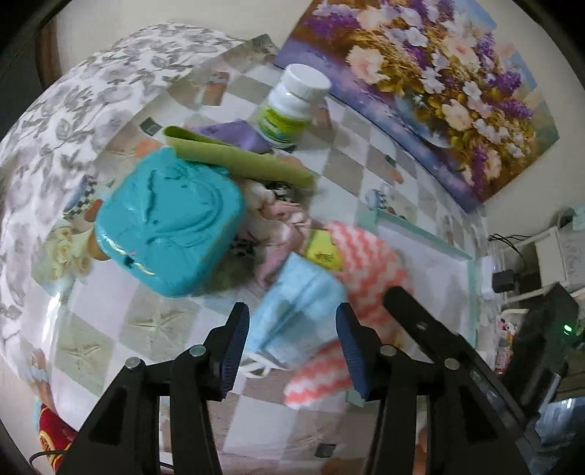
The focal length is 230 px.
Of the two, the point at (397, 364) and the point at (191, 284), which is closest to the camera?

It looks like the point at (397, 364) is nearer.

Report the depth value at the point at (348, 247). [cm] Roughly is fine.

23cm, roughly.

Give an estimate of the distance between the point at (466, 235) and the point at (397, 364). [cm] Roughly is fine.

roughly 53cm

Camera-to-point at (233, 356) range? [cm] Roughly is fine.

Somewhere near 8cm.

What is the distance between the point at (233, 356) and the point at (348, 247), measured point to point? [cm] Roughly is fine.

Somewhere around 17cm.

Give me the range from the camera to the point at (466, 235). [cm] Roughly is fine.

It's roughly 42cm from the lens.

Report the point-to-point distance between the point at (328, 320) and the point at (114, 280). [cm] Roughly is fine.

Estimated: 19cm.

what depth is the point at (114, 280) at
[cm] Roughly is fine.

Looks like 15cm.

